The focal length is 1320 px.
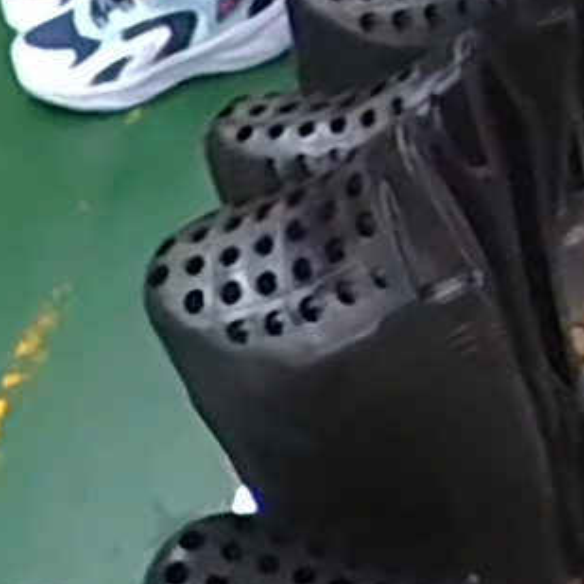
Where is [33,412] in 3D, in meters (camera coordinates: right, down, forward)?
(-0.156, 0.073, 0.802)

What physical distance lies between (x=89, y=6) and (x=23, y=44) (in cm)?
5.7

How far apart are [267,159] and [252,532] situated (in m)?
0.146

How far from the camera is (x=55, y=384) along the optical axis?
31.98 inches

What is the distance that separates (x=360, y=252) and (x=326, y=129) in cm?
8.2

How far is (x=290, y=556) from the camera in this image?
45.0cm

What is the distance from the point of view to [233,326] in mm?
461

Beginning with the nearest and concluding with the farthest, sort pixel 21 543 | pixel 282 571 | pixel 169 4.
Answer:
pixel 282 571 → pixel 21 543 → pixel 169 4

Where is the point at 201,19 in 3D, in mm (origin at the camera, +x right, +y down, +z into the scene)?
(-66, -197, 952)

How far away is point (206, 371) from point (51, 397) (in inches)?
13.69

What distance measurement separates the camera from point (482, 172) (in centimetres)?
47.1

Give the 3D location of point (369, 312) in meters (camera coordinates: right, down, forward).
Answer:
(0.026, 0.007, 0.439)

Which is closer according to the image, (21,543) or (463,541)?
(463,541)

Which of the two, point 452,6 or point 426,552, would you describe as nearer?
point 426,552

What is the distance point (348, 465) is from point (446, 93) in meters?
0.144

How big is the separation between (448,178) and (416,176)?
1.4 cm

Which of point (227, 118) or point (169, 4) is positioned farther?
point (169, 4)

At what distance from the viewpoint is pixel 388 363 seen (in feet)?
1.512

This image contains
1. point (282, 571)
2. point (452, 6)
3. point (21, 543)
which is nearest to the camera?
point (282, 571)

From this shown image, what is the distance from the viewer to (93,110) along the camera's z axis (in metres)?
0.980

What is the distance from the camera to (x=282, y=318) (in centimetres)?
45.3

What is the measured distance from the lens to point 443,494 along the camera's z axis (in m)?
0.508

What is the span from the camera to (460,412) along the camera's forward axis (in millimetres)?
482
